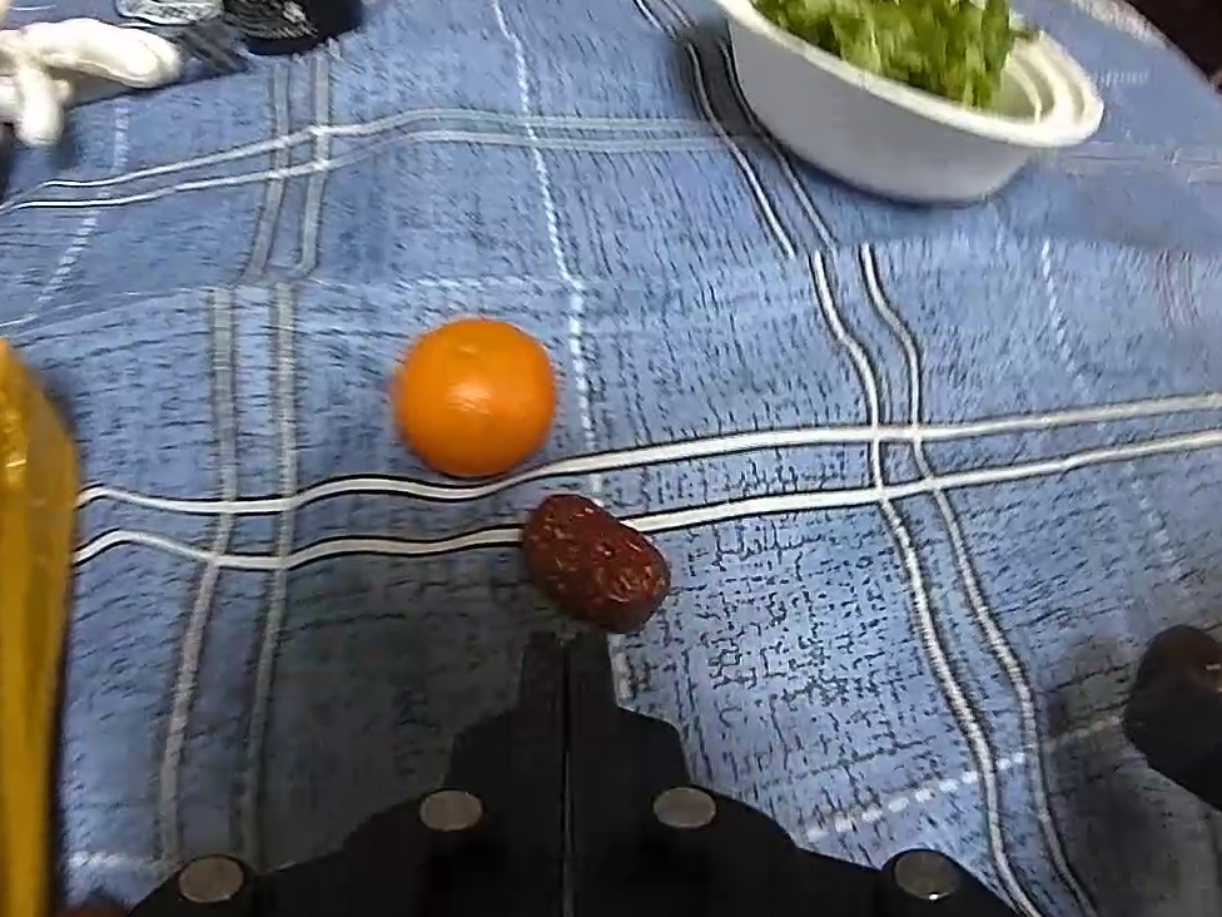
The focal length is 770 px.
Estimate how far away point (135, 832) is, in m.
0.12
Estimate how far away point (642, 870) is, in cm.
7.4
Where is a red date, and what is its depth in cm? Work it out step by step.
Position in the image: (597, 563)
Endpoints: (524, 521), (657, 609)
Size in the image = √((657 − 524)² + (609 − 521)²) = 159 px
Actual size ≈ 3.2 cm
Distance from the camera = focal length × actual size / size in the image = 770 × 3.2 / 159 = 15.5 cm
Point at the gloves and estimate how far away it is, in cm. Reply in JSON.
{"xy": [44, 68], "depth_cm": 22.0}
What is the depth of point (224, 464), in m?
0.17
